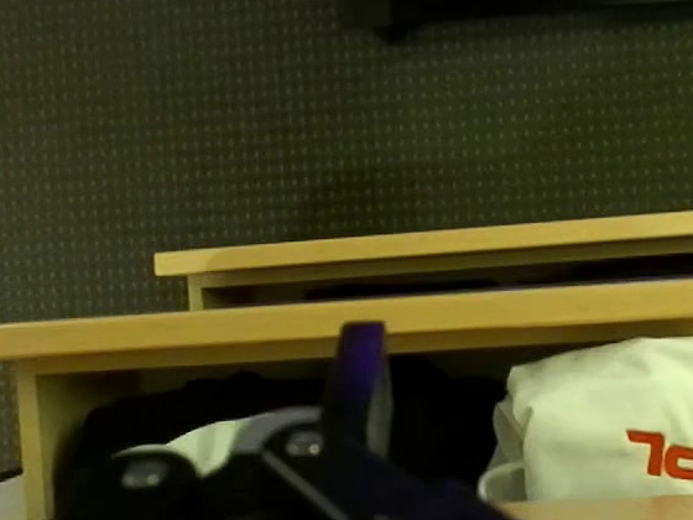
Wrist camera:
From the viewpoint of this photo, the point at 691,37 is 1.377 metres away.
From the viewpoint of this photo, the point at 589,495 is 0.425 metres away.
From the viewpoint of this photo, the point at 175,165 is 1.560 metres away.
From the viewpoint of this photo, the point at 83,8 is 1.610 metres away.
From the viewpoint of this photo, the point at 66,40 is 1.615 metres away.
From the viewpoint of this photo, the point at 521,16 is 1.429 metres away.
